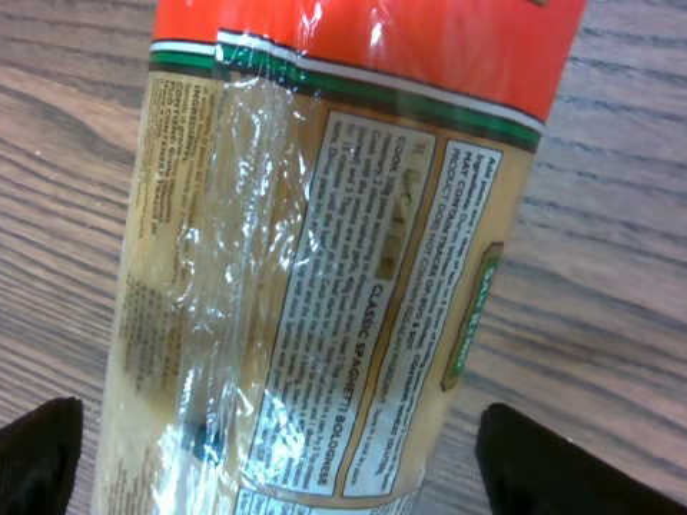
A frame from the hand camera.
Prompt: Work out how much the end effector should move sideways and vertically to point at the packet @ (345, 113). No need to be exact.
Response: Right: 1 cm / up: 6 cm.

